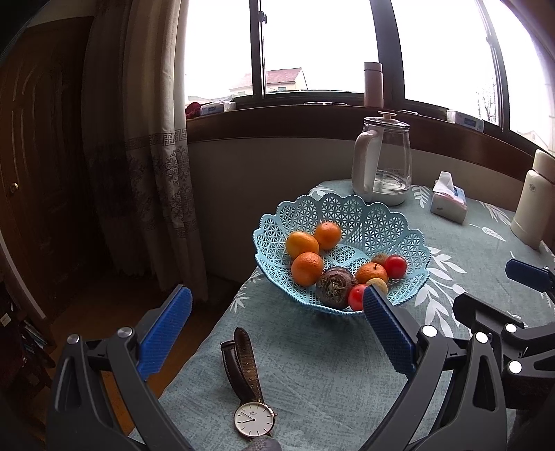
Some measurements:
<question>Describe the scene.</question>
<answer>A table by the windows is covered with a grey leaf-print cloth and holds a teal bowl of mixed round produce. A wristwatch with a dark strap lies nearer the camera, and a clear pitcher stands behind the bowl. A long curtain hangs on the left, and blue-and-black gripper parts show along the lower edge.</answer>
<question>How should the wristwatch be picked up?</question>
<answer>Gently by the strap, avoiding the face.</answer>
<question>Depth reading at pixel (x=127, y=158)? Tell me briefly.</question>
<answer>0.765 m.</answer>
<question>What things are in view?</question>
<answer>A teal scalloped bowl of fruit, a wristwatch, a clear pitcher, a small white box-like item, a patterned tablecloth, a curtain, windows and blue-and-black gripper parts are in view.</answer>
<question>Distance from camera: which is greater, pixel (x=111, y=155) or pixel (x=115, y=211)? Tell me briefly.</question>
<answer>Pixel (x=115, y=211) lies farther out.</answer>
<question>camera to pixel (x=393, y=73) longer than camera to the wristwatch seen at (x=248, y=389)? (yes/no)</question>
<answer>yes</answer>
